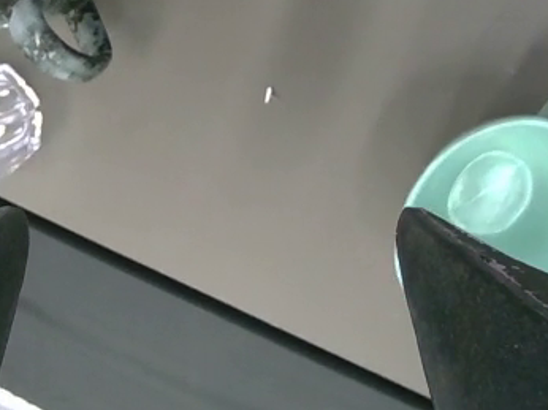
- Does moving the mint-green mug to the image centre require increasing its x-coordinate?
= no
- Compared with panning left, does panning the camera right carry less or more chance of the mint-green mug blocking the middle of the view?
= more
